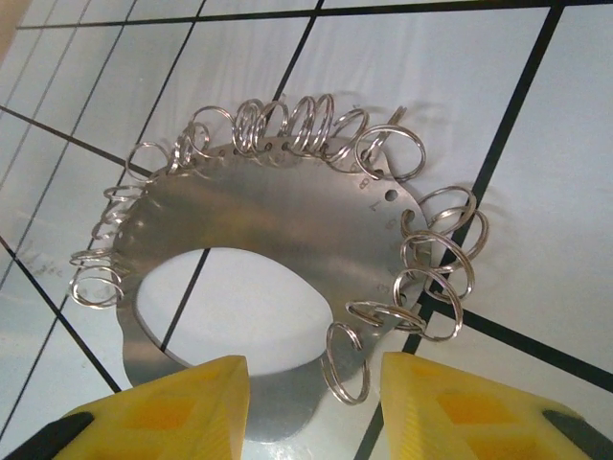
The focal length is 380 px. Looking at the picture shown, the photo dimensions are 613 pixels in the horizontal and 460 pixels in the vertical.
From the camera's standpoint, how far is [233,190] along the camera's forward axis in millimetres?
170

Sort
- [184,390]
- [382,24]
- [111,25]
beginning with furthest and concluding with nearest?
[111,25] > [382,24] > [184,390]

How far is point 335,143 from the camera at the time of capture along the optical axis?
0.146 metres

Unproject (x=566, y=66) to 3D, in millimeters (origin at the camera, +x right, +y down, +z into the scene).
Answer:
(76, -49, 109)

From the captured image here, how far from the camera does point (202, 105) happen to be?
205 millimetres

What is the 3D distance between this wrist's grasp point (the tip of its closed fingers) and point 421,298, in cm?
4.1

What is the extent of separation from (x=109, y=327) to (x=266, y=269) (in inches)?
4.09

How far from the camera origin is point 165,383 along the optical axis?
0.075 metres

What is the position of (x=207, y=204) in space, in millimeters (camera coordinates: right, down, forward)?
(-46, -14, 178)

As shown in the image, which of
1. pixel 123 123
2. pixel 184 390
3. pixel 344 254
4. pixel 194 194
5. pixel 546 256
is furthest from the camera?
pixel 123 123

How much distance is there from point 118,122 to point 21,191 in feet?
0.449

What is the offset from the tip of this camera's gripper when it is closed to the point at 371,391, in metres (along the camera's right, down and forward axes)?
(0.018, 0.013, 0.021)

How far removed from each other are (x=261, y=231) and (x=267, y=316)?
0.114 ft

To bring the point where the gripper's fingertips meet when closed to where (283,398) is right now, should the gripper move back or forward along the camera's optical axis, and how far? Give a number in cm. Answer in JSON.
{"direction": "forward", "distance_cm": 3.6}

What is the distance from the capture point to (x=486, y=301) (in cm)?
10.3

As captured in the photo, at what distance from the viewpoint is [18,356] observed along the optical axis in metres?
0.241

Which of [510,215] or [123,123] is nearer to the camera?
[510,215]

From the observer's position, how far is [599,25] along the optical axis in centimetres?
10.7

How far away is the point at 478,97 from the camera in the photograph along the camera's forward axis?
121 mm

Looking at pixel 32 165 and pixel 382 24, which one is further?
pixel 32 165

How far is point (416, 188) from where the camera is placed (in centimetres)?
12.4

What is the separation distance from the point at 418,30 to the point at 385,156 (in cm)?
5.2

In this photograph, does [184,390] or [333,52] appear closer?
[184,390]

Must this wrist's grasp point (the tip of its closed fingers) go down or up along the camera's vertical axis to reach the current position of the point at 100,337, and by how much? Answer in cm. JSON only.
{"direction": "down", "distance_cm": 2.0}

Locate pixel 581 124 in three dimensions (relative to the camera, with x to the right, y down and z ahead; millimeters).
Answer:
(76, -30, 103)

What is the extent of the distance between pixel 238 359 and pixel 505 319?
0.230 feet
